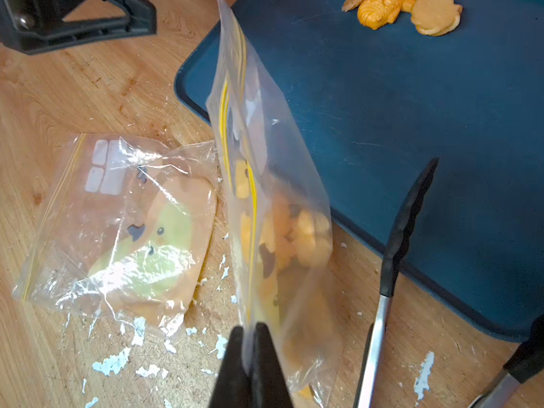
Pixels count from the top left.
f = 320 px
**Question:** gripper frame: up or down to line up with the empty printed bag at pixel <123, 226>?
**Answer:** down

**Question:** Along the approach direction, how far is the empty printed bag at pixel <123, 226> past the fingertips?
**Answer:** approx. 20.7 centimetres

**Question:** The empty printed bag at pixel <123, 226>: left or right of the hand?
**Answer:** left

